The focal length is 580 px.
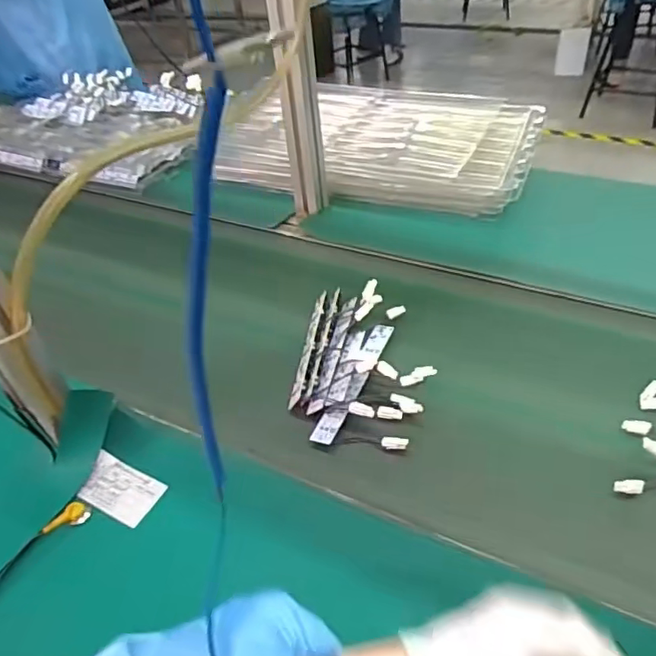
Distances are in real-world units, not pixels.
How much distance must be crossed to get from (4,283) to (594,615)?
55.5 cm

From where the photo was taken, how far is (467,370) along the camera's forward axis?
2.186 ft

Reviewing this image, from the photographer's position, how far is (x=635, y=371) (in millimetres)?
640

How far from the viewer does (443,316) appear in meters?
0.740

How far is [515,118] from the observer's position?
1049 mm

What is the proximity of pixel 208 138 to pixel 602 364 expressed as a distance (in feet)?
1.803

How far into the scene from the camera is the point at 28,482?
128.0 centimetres

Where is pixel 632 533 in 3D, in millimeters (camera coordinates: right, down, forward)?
(274, 184, 510)

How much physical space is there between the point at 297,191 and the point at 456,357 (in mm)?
406

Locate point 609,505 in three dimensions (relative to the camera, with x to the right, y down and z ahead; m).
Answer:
(0.262, 0.165, 0.528)

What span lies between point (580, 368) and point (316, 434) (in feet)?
1.025

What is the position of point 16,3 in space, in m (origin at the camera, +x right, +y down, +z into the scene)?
(-0.703, -0.734, 1.348)

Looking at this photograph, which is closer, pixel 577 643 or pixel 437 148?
pixel 577 643

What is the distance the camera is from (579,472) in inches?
21.70

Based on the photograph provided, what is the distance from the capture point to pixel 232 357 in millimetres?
704

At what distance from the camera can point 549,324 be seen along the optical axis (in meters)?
0.730

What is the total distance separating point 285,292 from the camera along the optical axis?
752mm

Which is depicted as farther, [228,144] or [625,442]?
[228,144]

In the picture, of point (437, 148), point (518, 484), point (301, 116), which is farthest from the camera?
point (437, 148)

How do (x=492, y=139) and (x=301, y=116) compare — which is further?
(x=492, y=139)

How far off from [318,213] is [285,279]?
0.786 feet

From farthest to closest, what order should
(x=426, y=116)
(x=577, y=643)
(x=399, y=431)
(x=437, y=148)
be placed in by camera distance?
(x=426, y=116) > (x=437, y=148) > (x=399, y=431) > (x=577, y=643)

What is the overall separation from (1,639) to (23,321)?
0.988ft
